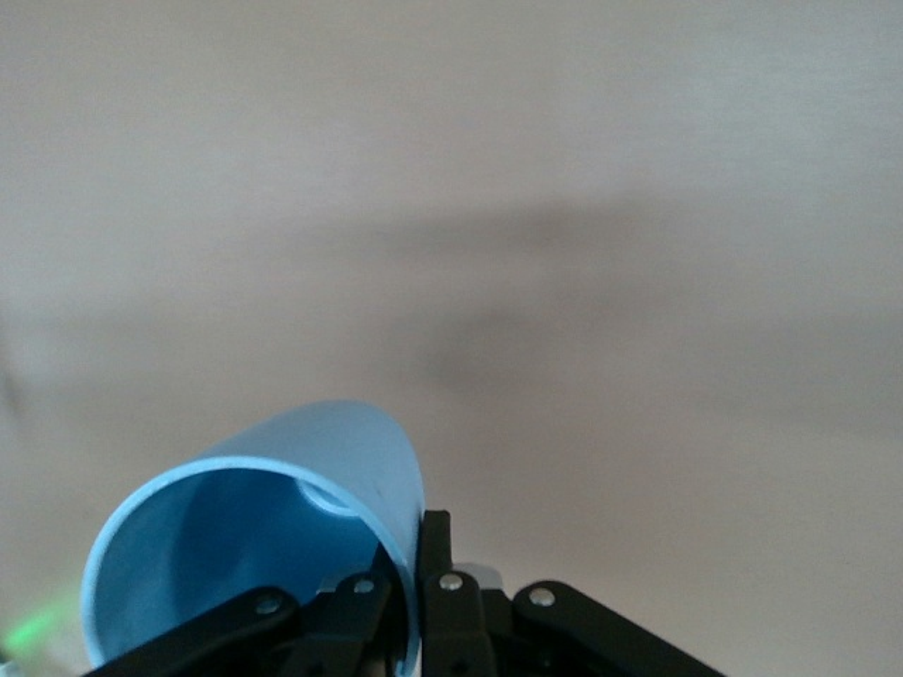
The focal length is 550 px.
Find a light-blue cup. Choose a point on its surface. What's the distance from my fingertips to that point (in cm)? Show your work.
Where the fingertips would meet: pixel (419, 539), depth ~ 16.4 cm
Light-blue cup: pixel (289, 507), depth ~ 21.1 cm
Forward = object depth - fingertip depth = 21.1 - 16.4 = 4.7 cm
Right of the fingertips ~ -5.3 cm
Down from the fingertips ~ 0.5 cm
Straight-line distance = sqrt(forward**2 + right**2 + down**2) = sqrt(4.7**2 + (-5.3)**2 + 0.5**2) = 7.1 cm
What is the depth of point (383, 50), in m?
0.370
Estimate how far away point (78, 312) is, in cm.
56.5
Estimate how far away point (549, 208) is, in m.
0.363
